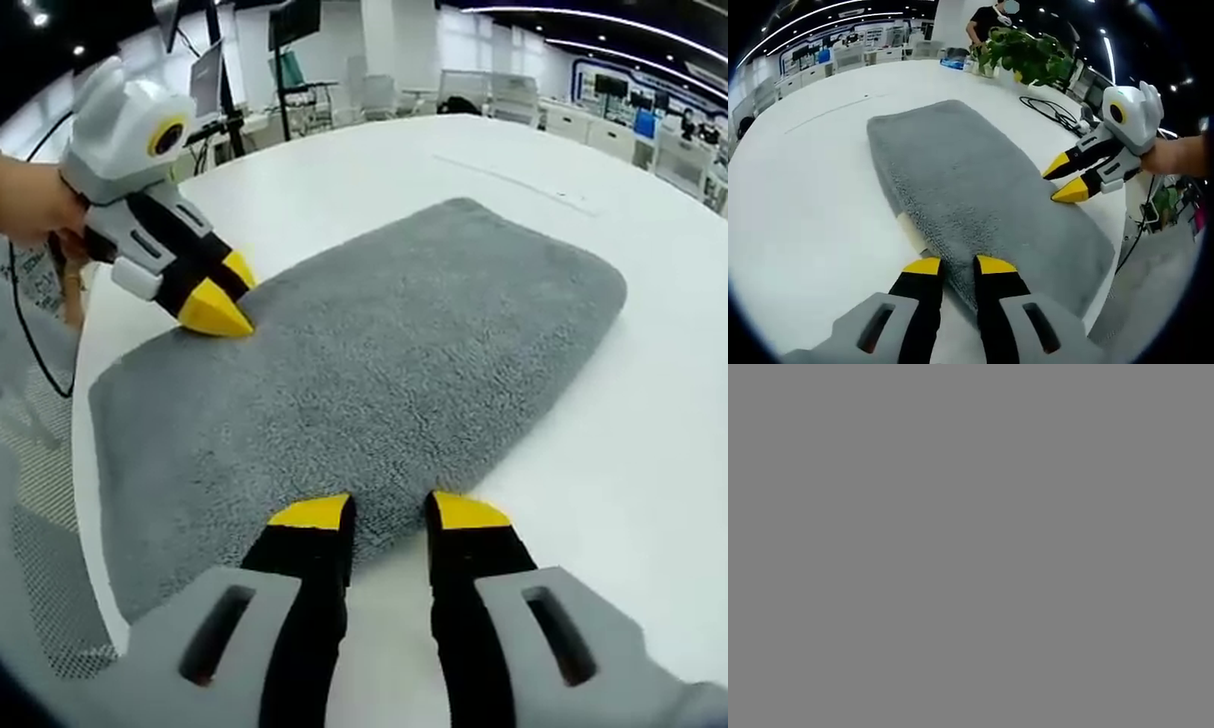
measured depth of pixel (x=1021, y=188) (mm) ... 178
pixel (x=1092, y=217) vs pixel (x=969, y=69) farther ... pixel (x=969, y=69)
closer to camera (pixel (x=909, y=102) vs pixel (x=1096, y=231)) ... pixel (x=1096, y=231)
est. distance pixel (x=969, y=69) to pixel (x=1092, y=217) (mm) ... 739
depth of pixel (x=898, y=137) (mm) ... 186
pixel (x=959, y=115) distance from viewpoint (mm) ... 249
real distance pixel (x=1021, y=188) to pixel (x=959, y=115) (mm) ... 157
d(pixel (x=909, y=102), pixel (x=898, y=137)) (mm) ... 163
